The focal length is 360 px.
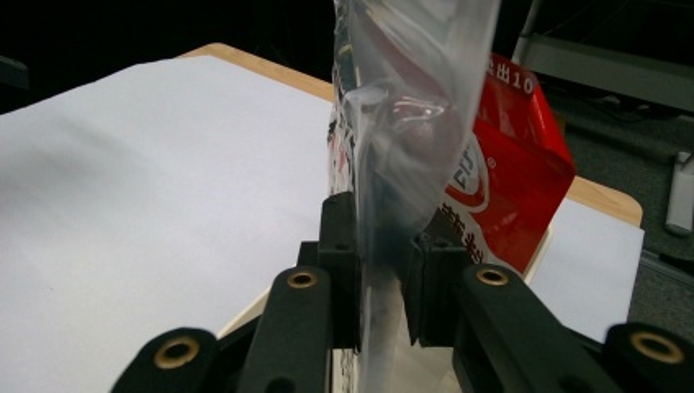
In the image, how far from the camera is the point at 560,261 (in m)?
0.346

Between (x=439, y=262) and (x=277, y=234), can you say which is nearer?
(x=439, y=262)

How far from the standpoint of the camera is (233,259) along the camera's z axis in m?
0.341

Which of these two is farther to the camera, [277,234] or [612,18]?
[612,18]

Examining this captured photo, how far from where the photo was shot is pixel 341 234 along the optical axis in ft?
0.279

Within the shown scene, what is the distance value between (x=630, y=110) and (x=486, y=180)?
2.142m

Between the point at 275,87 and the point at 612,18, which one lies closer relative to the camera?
the point at 275,87

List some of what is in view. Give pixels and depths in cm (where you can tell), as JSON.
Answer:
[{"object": "clear film", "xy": [380, 271]}, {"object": "red packet", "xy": [509, 187], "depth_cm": 17.6}]

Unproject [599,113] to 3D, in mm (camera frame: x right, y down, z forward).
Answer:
(1295, -423, 1805)

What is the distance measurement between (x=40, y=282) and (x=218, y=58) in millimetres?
476

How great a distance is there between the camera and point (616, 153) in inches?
62.13

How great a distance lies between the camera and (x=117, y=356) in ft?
0.903

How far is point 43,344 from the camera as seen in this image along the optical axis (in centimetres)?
28.2

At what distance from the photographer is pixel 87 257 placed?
1.117 ft

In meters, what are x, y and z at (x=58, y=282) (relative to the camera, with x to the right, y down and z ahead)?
(-0.262, 0.078, 0.321)

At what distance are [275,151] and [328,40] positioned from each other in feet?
4.669

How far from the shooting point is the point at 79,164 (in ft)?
1.433

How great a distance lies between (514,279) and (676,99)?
1843mm
